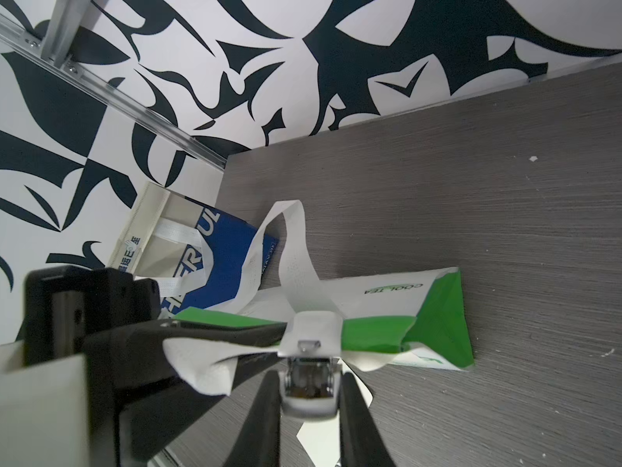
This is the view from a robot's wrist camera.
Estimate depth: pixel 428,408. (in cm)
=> 31.8
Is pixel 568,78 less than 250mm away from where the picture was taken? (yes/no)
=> No
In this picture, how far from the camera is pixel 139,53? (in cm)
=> 49.7
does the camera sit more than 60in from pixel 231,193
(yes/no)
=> No
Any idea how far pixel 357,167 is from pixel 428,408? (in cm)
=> 36.3
